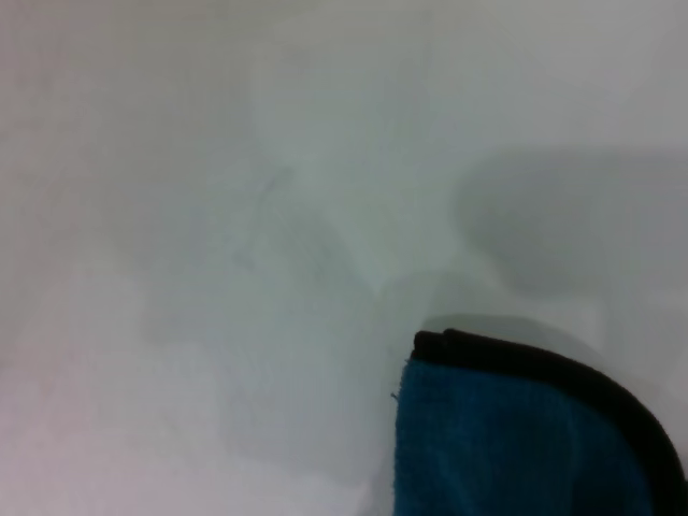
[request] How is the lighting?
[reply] The lighting is dim, with soft shadows on the pale surface.
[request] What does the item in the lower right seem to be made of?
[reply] Soft fabric
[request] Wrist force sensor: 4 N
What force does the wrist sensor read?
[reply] 4 N
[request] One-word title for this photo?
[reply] Corner
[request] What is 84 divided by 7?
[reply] 12
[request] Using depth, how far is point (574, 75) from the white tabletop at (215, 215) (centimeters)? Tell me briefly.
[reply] About 14.3 centimetres, straight-line.
